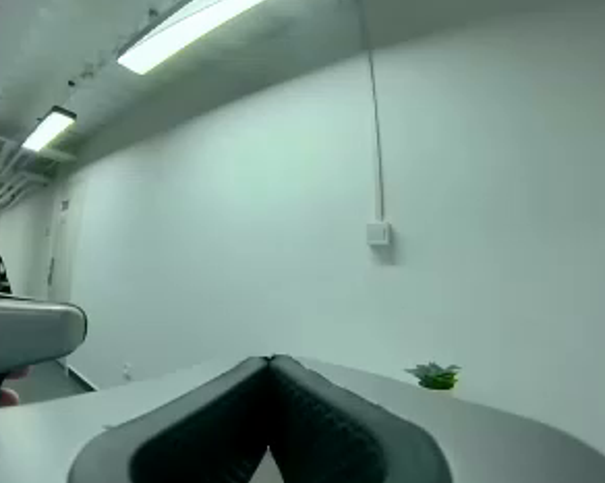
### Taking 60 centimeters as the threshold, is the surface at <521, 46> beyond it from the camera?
Yes

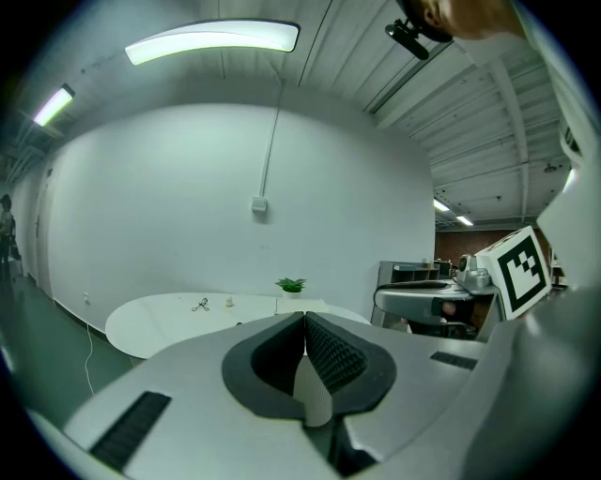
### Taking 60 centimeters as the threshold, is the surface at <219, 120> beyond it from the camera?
Yes

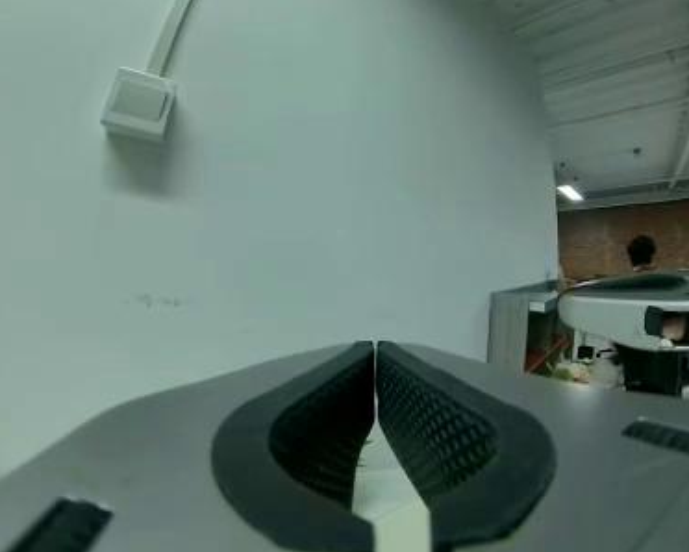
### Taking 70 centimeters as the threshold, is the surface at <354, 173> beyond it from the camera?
No

